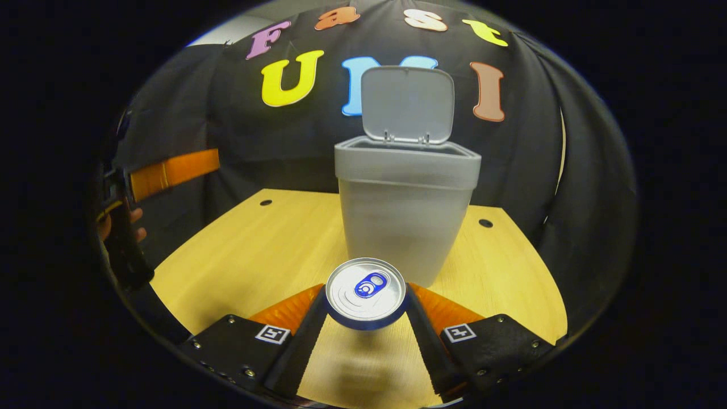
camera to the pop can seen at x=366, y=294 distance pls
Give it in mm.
~124 millimetres

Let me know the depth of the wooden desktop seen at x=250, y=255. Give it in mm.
~384 millimetres

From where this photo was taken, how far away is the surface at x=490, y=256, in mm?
~383 millimetres

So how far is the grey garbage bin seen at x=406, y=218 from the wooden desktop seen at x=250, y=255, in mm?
~400 millimetres

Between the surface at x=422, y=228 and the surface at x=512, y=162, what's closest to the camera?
the surface at x=422, y=228

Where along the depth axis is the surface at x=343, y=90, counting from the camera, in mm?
~515 millimetres

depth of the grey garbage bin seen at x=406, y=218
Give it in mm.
~243 millimetres

